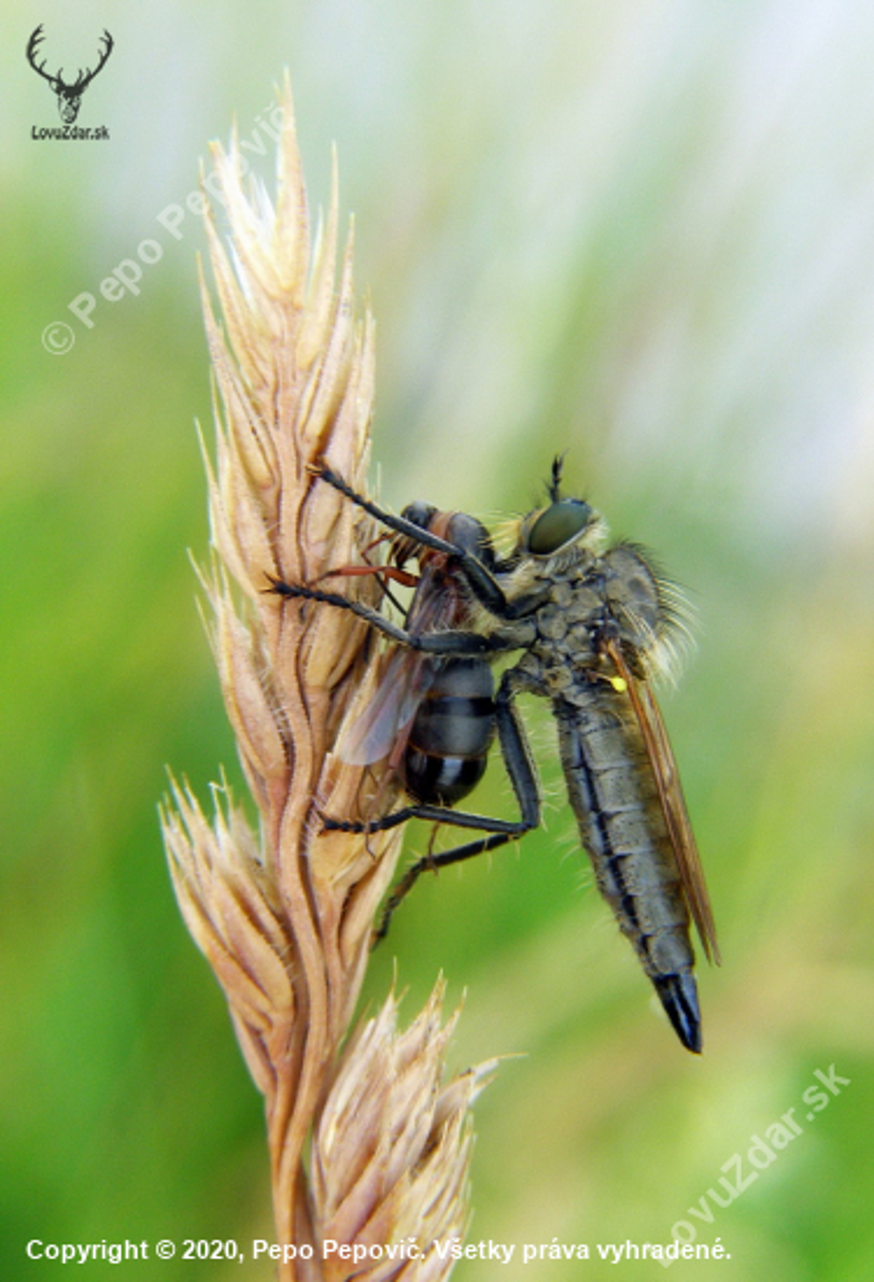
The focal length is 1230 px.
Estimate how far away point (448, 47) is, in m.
0.039
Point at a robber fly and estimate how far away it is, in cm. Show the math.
Pixel: (595, 716)
Endpoints: (516, 534), (698, 1047)
Span in the image = √((698 - 516)² + (1047 - 534)²) = 544 px
Physical span ≈ 1.8 cm
Distance from the camera = focal length · physical span / span in the image = 1230 · 1.8 / 544 = 4.1 cm
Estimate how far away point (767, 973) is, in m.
0.035
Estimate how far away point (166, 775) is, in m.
0.031
